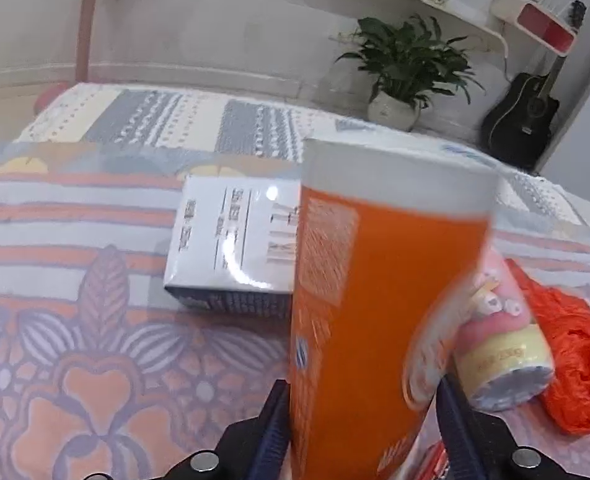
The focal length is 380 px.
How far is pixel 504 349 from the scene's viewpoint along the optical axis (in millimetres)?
154

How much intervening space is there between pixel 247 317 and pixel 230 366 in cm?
3.0

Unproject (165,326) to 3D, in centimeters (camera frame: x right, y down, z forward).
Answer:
(-6.3, 3.9, 17.2)

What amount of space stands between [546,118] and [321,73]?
1201 mm

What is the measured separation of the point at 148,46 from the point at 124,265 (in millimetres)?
1492

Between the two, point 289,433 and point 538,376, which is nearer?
point 289,433

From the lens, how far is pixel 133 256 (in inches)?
7.78

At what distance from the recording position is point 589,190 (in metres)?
1.54

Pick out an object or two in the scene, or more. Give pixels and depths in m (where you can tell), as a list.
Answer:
- floral tablecloth (26, 379)
- orange paper cup (368, 317): 0.078 m

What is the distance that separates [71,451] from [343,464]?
110 millimetres

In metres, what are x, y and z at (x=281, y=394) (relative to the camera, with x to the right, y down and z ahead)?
(-0.005, 0.044, 0.104)

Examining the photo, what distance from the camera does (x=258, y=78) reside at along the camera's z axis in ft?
4.96

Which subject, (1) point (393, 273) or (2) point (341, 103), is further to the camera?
(2) point (341, 103)

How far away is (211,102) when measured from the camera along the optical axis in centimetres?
38.8

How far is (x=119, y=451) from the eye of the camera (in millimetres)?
122

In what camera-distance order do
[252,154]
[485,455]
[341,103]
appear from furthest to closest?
[341,103] → [252,154] → [485,455]

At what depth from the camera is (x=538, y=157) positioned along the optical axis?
176.7 centimetres

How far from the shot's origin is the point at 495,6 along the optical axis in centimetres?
132.1
